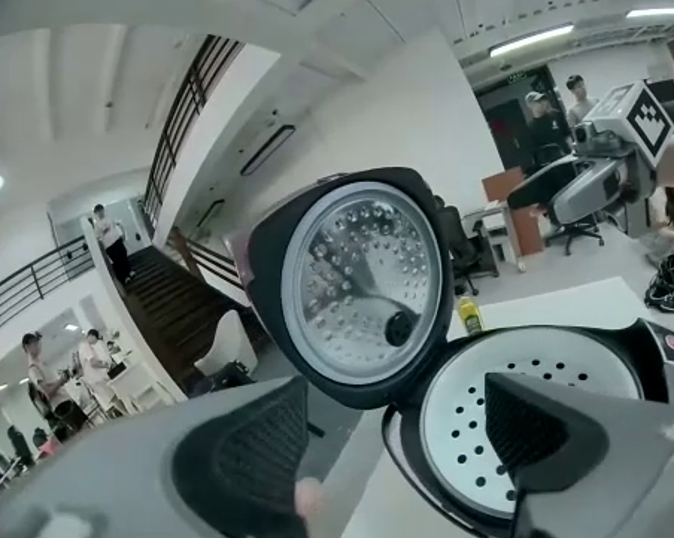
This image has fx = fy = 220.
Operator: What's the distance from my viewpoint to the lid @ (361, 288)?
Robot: The camera sees the lid @ (361, 288) at a depth of 245 mm.
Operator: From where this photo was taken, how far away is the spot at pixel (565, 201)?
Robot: In this image, the depth of the spot at pixel (565, 201) is roughly 116 mm.
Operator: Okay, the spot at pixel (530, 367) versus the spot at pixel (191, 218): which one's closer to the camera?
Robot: In this photo, of the spot at pixel (530, 367) and the spot at pixel (191, 218), the one closer to the camera is the spot at pixel (530, 367).
